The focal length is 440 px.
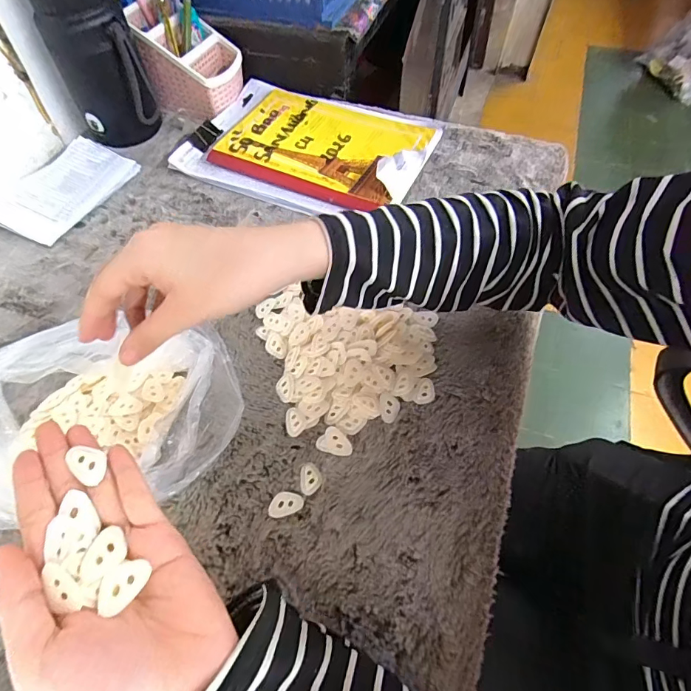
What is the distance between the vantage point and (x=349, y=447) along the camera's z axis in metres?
0.361

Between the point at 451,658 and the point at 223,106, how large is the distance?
2.156 feet

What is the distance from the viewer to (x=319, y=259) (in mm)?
268

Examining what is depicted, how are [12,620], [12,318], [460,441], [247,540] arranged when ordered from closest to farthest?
1. [12,620]
2. [247,540]
3. [460,441]
4. [12,318]

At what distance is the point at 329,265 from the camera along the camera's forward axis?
0.276 m

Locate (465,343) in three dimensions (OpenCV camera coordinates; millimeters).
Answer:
(110, -3, 413)

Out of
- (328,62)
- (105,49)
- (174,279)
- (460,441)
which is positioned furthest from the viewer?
(328,62)

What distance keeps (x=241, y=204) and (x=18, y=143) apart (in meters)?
0.298

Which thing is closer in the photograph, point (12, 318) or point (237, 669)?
point (237, 669)

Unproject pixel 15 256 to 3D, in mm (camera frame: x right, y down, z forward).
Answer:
(-366, -98, 467)

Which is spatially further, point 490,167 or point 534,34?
point 534,34

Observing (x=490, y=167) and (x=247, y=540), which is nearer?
(x=247, y=540)

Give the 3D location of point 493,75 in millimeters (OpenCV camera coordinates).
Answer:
(697, -1280, 2040)

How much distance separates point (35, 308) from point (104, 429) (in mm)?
179

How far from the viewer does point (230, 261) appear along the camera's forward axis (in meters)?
0.255

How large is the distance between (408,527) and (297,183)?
1.278 ft

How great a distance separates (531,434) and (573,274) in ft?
2.846

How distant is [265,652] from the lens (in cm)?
22.5

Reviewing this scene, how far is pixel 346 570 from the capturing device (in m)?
0.317

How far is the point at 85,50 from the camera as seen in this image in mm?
484

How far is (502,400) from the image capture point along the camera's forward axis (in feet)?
1.258

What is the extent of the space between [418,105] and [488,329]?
1.113m

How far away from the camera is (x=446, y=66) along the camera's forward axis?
1.425m
